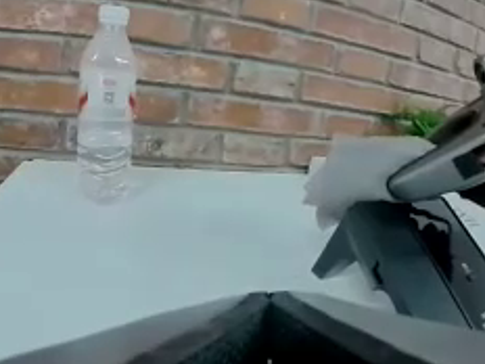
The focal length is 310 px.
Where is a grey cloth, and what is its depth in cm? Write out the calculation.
Pixel: (358, 166)
Edge pixels: (307, 193), (428, 141)
Apparent size = sqrt((428 - 307)^2 + (193 - 141)^2) = 132 px
Physical size ≈ 11.4 cm
Distance = focal length * physical size / apparent size = 310 * 11.4 / 132 = 26.8 cm
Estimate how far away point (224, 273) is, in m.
0.287
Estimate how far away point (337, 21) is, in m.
0.515
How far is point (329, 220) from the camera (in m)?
0.276
